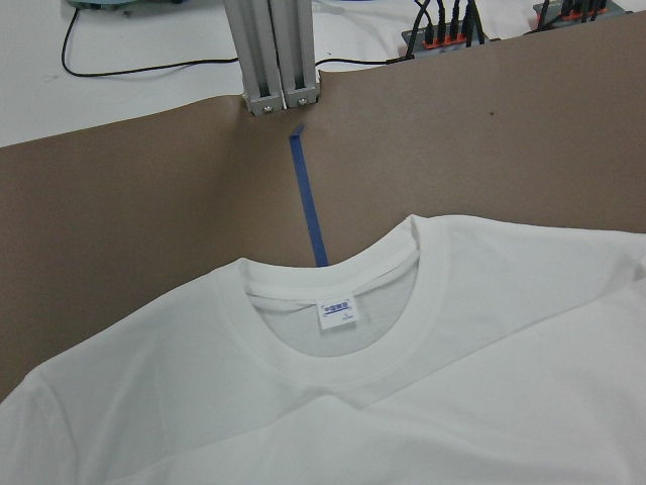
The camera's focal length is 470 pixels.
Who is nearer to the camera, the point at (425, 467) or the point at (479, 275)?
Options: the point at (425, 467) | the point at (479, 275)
the point at (425, 467)
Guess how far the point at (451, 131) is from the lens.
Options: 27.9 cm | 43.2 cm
43.2 cm
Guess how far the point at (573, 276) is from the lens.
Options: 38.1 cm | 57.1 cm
38.1 cm
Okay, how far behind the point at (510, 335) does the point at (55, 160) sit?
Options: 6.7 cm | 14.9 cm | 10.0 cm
6.7 cm
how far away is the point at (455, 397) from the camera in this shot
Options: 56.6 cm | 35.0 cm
35.0 cm
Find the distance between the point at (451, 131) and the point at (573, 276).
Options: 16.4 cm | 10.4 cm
16.4 cm
